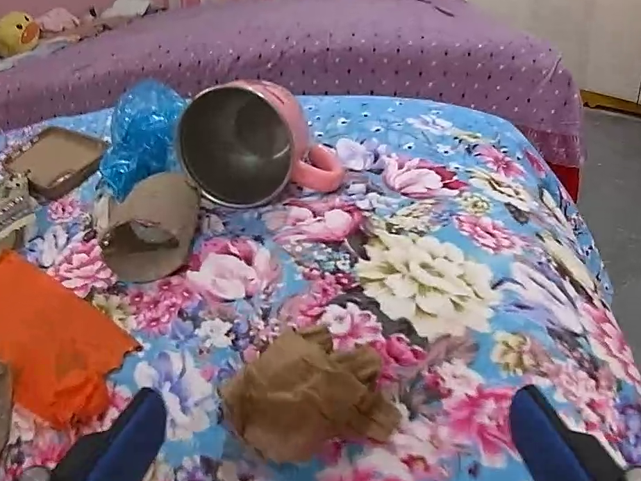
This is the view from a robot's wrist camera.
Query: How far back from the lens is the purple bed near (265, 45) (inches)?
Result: Approx. 33.9 inches.
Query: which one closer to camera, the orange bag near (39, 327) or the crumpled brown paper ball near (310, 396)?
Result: The crumpled brown paper ball.
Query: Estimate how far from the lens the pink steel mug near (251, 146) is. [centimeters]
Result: Approx. 28.7 centimeters.
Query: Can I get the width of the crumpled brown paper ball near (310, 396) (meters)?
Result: Approx. 0.051 meters.
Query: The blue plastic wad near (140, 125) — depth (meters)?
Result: Approx. 0.257 meters.
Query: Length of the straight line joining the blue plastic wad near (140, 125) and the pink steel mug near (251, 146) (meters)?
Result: Approx. 0.080 meters.
